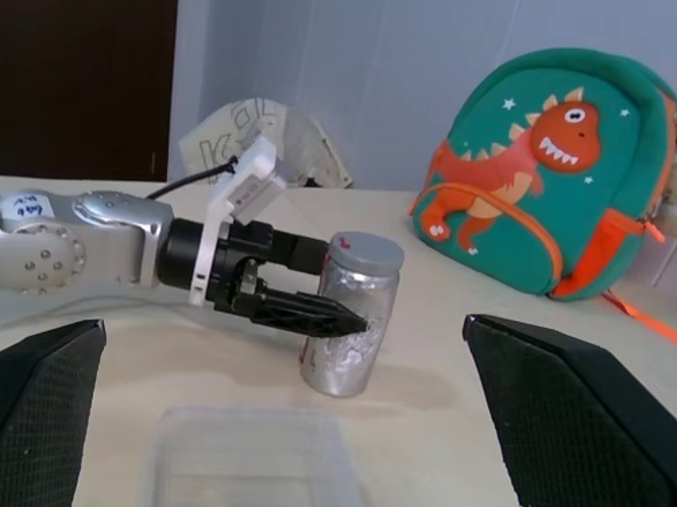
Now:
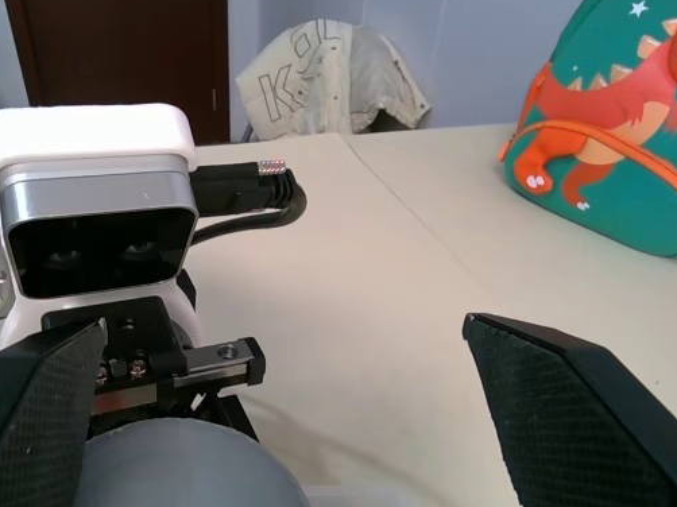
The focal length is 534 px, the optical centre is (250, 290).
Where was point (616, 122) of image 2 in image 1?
[496, 186]
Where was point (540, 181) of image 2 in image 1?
[440, 230]
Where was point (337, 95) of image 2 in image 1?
hidden
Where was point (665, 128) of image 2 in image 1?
[530, 192]
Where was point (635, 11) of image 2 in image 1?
[507, 105]
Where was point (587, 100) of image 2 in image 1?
[474, 168]
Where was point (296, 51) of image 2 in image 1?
[236, 123]
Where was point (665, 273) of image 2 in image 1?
[533, 304]
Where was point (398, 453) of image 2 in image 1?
[324, 412]
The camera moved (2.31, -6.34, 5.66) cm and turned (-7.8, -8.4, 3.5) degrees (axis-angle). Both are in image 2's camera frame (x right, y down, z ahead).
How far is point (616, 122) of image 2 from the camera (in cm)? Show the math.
Match in image 1: (496, 186)
Lens distortion: small
Corrected for the turn = (496, 186) rotated by (7.8, 8.4, -3.5) degrees = (601, 76)
Parallax in y = 76 - 122 = -46 px
Pixels from centre = 76 - 290 = -214 px
Depth = (focal length × move down - pixels from centre × move ahead) / parallax = (534 × (-6.34) - (-214) × 5.66) / (-46) = (-3385.56 - (-1211.24)) / (-46) = -2174.32 / (-46) = 47.3 cm
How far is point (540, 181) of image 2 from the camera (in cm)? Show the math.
Match in image 1: (440, 230)
Lens distortion: small
Corrected for the turn = (440, 230) rotated by (7.8, 8.4, -3.5) degrees = (534, 133)
Parallax in y = 133 - 181 = -48 px
Pixels from centre = 133 - 290 = -157 px
Depth = (focal length × move down - pixels from centre × move ahead) / parallax = (534 × (-6.34) - (-157) × 5.66) / (-48) = (-3385.56 - (-888.62)) / (-48) = -2496.94 / (-48) = 52.0 cm
